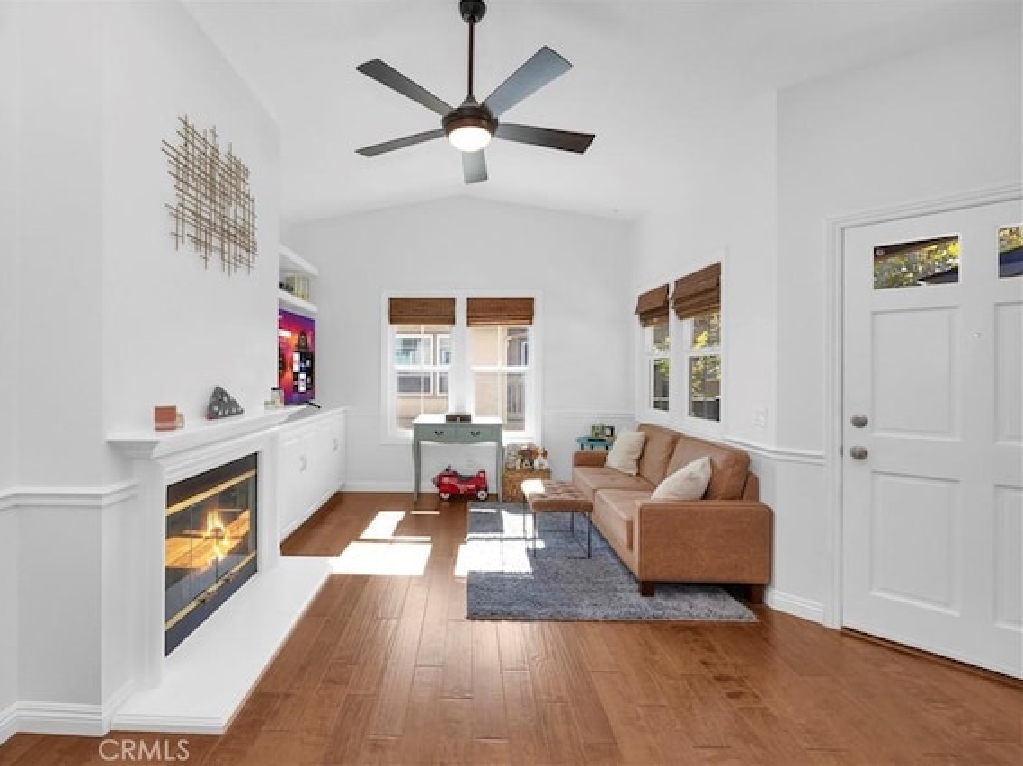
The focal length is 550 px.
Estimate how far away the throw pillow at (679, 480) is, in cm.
318.0
